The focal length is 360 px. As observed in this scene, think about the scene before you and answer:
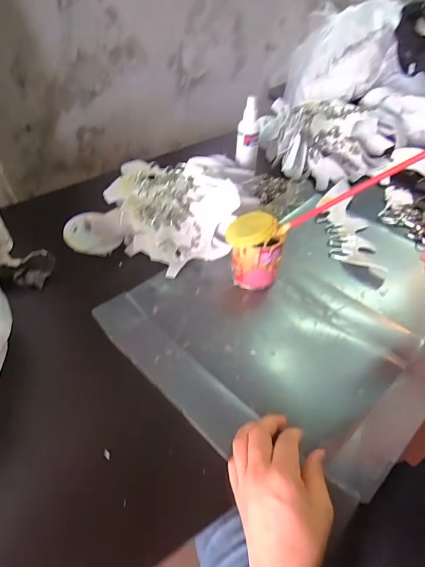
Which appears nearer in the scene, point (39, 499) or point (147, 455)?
point (39, 499)

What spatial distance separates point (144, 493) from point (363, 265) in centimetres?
47.3

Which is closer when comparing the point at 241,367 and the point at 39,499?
the point at 241,367

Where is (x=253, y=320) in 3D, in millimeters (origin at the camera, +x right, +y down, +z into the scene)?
(52, 49, 468)

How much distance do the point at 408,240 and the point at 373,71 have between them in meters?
0.448

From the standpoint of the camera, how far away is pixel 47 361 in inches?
21.06

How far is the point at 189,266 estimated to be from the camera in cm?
54.0

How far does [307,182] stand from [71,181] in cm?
51.0

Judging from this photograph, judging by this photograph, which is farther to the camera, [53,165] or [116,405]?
[53,165]

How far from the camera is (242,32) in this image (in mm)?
976

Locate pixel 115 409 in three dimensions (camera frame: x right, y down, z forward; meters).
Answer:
(-0.156, 0.204, 0.568)

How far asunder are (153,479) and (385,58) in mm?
932

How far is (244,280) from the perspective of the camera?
1.639ft

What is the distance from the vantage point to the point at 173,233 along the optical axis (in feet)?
1.884

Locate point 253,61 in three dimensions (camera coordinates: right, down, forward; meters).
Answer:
(0.102, -0.564, 0.986)

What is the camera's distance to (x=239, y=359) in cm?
42.9

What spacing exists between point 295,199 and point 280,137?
0.149 metres

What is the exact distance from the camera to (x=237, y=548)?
39.8 centimetres

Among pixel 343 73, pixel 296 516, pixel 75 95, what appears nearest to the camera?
pixel 296 516

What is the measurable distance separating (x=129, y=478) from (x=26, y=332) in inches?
10.78

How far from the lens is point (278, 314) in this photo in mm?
477

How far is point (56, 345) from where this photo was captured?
0.538 meters

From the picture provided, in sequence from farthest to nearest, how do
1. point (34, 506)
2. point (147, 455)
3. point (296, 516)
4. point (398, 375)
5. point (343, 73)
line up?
1. point (343, 73)
2. point (147, 455)
3. point (34, 506)
4. point (398, 375)
5. point (296, 516)
